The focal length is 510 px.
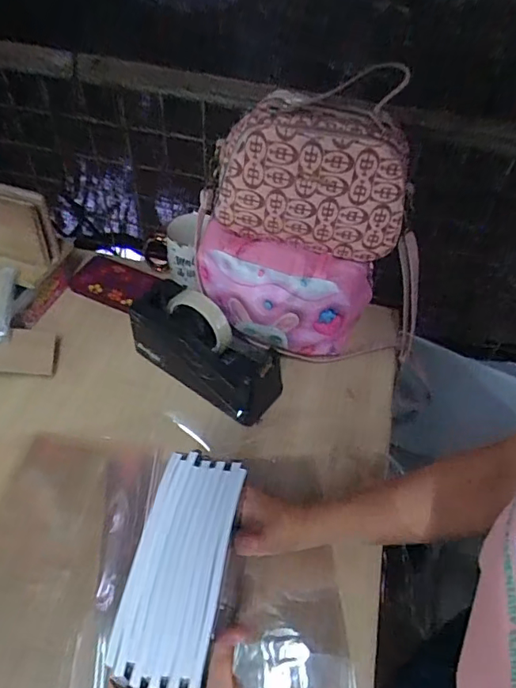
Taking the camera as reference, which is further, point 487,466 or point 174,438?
point 174,438

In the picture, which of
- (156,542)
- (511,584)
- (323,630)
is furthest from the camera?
(323,630)

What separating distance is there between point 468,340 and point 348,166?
57.6cm

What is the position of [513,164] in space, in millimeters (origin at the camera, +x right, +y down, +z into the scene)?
(353, -249, 710)

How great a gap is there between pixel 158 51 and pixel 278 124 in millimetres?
289

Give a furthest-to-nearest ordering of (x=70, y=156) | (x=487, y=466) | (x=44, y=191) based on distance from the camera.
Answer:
(x=44, y=191) → (x=70, y=156) → (x=487, y=466)

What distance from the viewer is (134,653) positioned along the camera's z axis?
1.091 feet

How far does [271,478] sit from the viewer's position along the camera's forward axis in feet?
2.113

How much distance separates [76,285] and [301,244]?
0.388 meters

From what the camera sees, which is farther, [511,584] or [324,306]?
[324,306]

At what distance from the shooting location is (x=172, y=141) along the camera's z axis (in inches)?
29.87

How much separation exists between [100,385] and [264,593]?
0.343 m

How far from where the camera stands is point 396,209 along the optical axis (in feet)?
2.019

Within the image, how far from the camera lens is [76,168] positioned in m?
0.873

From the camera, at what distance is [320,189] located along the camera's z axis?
1.973ft

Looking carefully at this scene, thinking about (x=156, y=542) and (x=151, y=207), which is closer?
(x=156, y=542)

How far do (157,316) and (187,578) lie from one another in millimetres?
379

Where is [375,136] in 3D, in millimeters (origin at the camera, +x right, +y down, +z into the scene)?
(131, -231, 571)

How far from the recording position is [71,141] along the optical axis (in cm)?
81.1

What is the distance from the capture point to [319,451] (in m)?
0.673

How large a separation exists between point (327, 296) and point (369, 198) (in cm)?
13.0

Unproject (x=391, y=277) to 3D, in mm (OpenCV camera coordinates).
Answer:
(224, -111, 862)

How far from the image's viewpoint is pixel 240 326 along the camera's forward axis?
0.718 m
